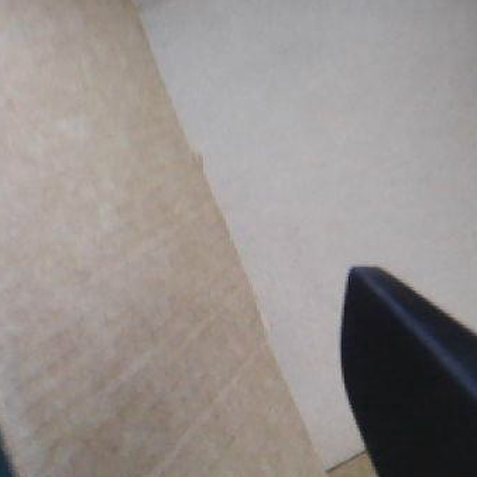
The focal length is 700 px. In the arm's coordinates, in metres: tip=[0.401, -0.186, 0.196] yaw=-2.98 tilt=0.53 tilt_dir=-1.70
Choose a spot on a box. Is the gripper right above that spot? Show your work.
Box: at (342, 4)
Going straight down, the gripper lands at: (87, 290)
Offset right in the image ≈ 0.090 m
Offset up in the image ≈ 0.096 m
Image right, in the arm's axes = (cos(yaw), sin(yaw)) = (cos(-2.98), sin(-2.98)) = (-0.987, -0.161)
Image up, in the arm's axes = (-sin(yaw), cos(yaw)) = (0.161, -0.987)
Move = offset right * image right + offset up * image up = 0.090 * (-0.987, -0.161) + 0.096 * (0.161, -0.987) = (-0.073, -0.109) m
Goal = tip + move = (0.401, -0.186) + (-0.073, -0.109) = (0.328, -0.295) m
Distance to move = sqrt((-0.073)^2 + (-0.109)^2) = 0.131 m
Lined up (within 0.02 m)? 0.131 >= 0.02, so no
